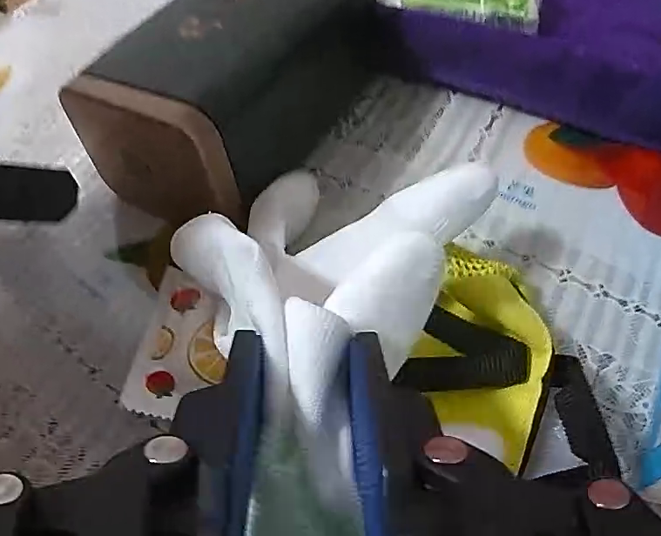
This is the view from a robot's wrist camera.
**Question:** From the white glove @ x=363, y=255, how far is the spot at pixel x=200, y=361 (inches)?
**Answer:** 2.7 inches

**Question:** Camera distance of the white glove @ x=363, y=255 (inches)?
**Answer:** 6.0 inches

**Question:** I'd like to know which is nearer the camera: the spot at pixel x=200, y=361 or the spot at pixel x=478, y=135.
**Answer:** the spot at pixel x=200, y=361

